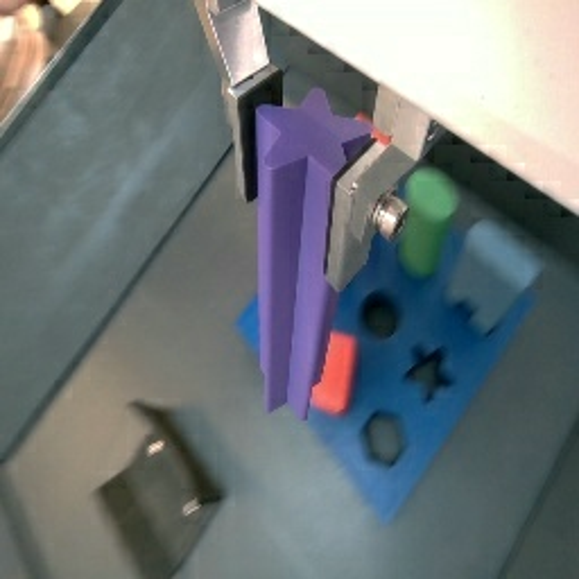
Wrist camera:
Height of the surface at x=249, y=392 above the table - 0.000 metres
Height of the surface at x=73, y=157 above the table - 0.105 metres
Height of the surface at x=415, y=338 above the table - 0.049 metres
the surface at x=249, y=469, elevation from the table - 0.000 metres
